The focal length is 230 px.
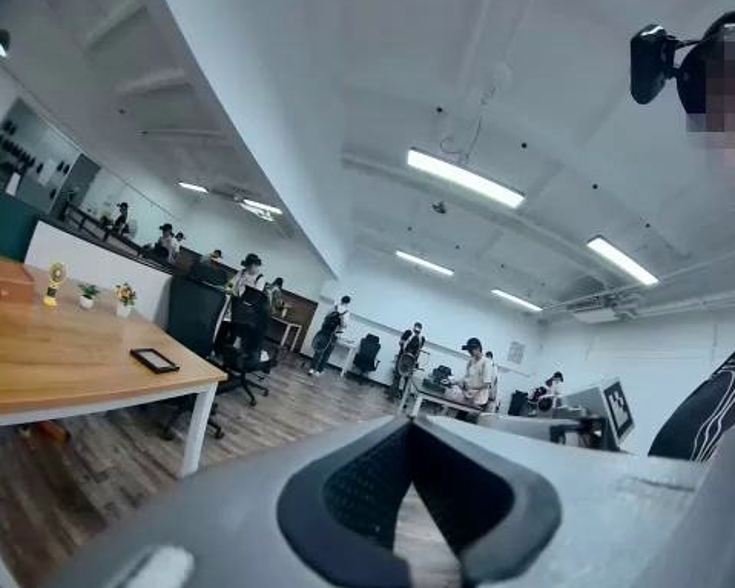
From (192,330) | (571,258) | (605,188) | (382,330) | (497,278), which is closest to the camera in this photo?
(192,330)

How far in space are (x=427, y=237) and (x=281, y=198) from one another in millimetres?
3018

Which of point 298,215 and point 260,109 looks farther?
point 298,215

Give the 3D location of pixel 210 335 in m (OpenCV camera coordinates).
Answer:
(-1.302, 0.327, 1.775)

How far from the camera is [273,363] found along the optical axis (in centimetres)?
250.2

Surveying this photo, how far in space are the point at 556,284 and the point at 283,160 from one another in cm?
532.7

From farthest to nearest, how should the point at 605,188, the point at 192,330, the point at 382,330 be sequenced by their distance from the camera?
the point at 382,330, the point at 605,188, the point at 192,330

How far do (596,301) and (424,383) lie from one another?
3.657 m

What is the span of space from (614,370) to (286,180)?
234.81 inches

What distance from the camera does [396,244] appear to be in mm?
5039

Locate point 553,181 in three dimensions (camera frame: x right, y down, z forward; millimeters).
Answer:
(2270, -1465, 2189)

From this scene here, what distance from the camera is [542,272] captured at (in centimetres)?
382.0

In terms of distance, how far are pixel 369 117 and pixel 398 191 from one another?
50.54 inches

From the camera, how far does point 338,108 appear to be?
2.611 m

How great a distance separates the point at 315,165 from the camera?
289.7cm

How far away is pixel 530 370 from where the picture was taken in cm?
469.5

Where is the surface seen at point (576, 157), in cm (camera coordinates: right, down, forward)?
(224.5, -158.8, 173.8)

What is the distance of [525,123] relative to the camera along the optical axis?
1.770m

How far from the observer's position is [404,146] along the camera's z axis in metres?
2.841

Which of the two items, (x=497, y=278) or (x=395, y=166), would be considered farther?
(x=497, y=278)

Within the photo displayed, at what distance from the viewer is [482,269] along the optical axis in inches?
180.81

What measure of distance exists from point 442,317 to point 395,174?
3.363 meters

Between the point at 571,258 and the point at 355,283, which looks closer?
the point at 571,258
